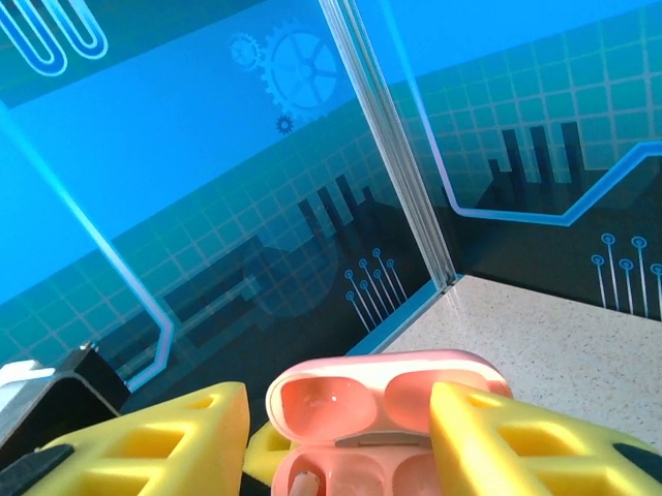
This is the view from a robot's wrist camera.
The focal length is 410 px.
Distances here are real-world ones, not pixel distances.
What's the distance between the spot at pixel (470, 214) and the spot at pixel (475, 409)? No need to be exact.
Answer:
They're about 711 mm apart.
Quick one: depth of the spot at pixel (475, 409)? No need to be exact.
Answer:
The spot at pixel (475, 409) sits about 74 mm away.
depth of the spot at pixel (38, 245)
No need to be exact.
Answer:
It's 518 mm away.
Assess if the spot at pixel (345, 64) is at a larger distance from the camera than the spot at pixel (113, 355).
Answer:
Yes
